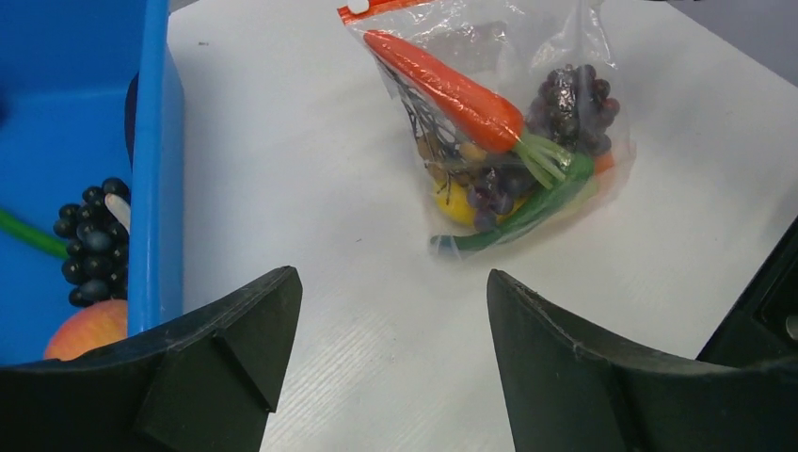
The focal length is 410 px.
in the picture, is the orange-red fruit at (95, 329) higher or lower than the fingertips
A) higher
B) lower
B)

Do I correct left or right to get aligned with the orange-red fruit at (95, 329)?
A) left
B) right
A)

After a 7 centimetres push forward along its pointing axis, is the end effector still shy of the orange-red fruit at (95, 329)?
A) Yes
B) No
B)

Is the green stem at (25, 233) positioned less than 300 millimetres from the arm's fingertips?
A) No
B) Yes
A)

